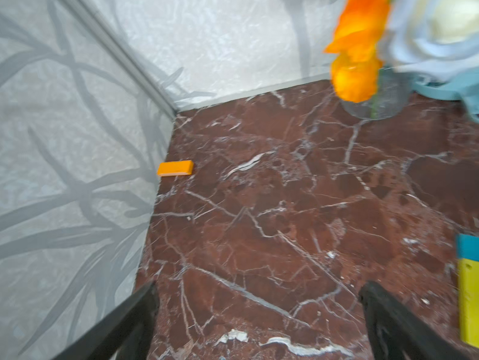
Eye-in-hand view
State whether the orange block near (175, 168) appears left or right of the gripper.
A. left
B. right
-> A
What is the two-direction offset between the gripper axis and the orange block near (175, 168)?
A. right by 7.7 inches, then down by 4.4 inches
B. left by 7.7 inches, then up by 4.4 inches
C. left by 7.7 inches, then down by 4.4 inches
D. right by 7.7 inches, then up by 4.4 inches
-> C
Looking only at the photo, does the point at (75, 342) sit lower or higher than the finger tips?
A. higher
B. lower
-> B
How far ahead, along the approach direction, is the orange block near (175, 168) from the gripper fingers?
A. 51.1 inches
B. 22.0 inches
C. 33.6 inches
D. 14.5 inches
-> D
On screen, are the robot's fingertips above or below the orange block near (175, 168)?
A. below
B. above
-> A
